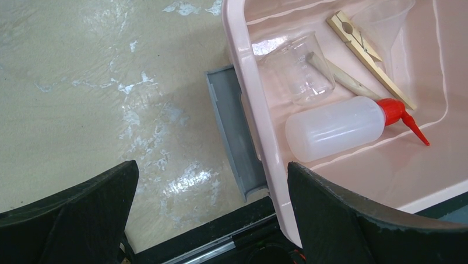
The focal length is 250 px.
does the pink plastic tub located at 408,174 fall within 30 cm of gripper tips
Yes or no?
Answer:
Yes.
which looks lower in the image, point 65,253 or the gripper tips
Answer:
Point 65,253.
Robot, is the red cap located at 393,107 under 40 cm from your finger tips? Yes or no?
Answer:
Yes.
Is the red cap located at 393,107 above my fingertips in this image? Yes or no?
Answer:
Yes.
